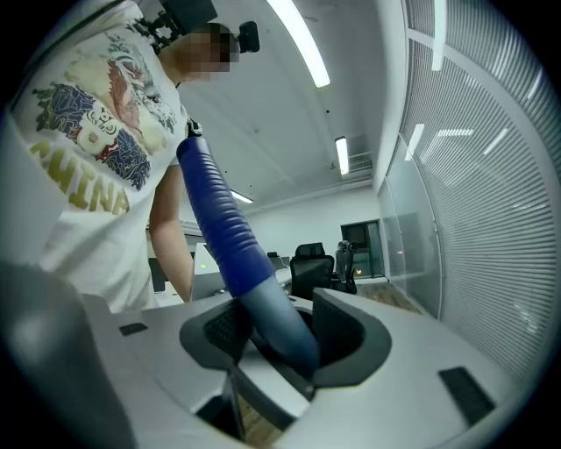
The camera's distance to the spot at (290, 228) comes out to 4.84 meters.
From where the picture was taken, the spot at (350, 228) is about 4.16 meters away.
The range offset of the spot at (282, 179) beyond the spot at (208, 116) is 2.44 meters.
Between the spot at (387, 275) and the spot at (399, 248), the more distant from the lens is the spot at (387, 275).
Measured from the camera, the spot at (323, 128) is 2.61 meters away.
